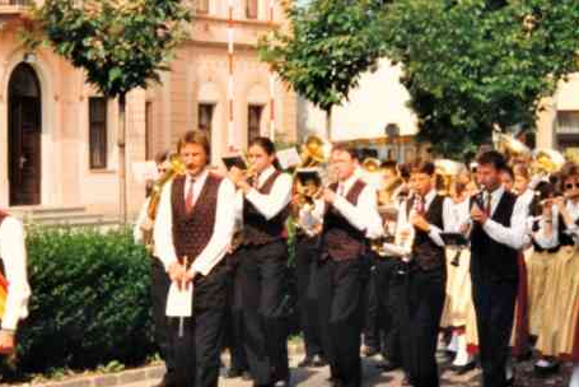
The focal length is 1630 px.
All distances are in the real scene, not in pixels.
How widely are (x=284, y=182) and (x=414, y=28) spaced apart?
2152cm

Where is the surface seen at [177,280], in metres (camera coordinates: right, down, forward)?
(-0.73, 0.57, 10.69)

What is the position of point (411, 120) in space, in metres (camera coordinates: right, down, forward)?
(3.68, -2.20, 48.99)

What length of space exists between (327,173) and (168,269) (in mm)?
4504

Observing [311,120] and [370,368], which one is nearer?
[370,368]

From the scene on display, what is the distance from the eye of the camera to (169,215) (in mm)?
11029

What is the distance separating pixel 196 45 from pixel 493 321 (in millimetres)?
33861

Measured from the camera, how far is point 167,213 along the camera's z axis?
11068 mm

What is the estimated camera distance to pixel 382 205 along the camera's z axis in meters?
15.0

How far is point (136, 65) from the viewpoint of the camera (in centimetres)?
2642

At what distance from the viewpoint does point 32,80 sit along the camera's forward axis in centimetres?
3839

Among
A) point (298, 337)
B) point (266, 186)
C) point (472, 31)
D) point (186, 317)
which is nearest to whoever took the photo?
point (186, 317)

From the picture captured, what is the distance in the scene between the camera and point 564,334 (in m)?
12.9

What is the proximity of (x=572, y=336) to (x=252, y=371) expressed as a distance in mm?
2573

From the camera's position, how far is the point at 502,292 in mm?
11629

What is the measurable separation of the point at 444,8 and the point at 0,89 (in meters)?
10.3

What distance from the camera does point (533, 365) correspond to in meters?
14.4

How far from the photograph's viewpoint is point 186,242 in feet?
35.7

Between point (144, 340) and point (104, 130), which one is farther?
point (104, 130)

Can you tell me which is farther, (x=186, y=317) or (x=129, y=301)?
(x=129, y=301)

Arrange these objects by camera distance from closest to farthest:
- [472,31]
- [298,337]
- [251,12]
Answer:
[298,337] < [472,31] < [251,12]

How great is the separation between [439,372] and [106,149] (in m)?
27.0

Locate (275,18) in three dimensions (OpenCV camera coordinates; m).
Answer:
(-0.42, -5.20, 48.32)
